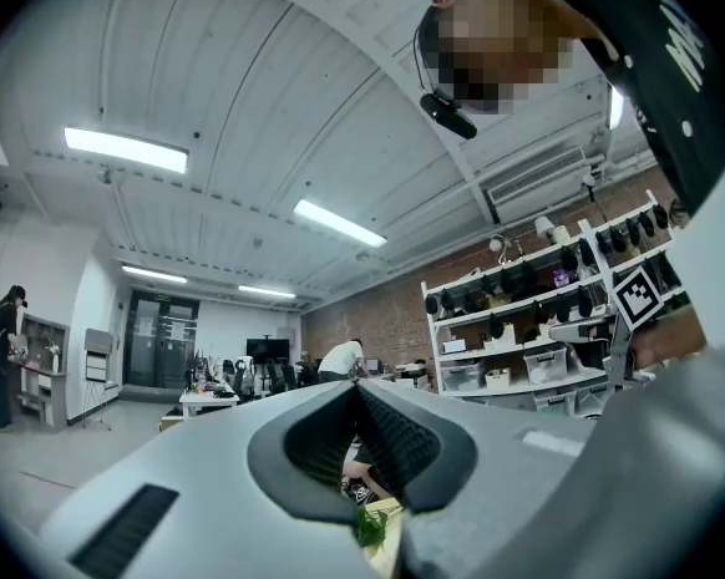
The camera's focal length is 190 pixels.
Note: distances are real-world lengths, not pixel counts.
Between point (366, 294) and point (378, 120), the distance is 3.31 metres.
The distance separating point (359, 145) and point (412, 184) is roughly 0.81 metres.
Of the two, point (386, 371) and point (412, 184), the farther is point (386, 371).
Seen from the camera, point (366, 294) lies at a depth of 4.18 metres.
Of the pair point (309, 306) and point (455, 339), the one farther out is point (309, 306).
